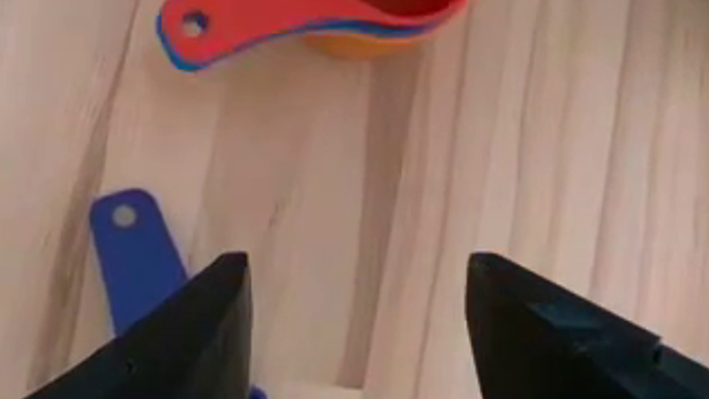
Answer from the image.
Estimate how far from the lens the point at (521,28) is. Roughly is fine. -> 39cm.
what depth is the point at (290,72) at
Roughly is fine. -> 34cm.
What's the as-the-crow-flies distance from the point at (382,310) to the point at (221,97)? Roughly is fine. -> 13cm.
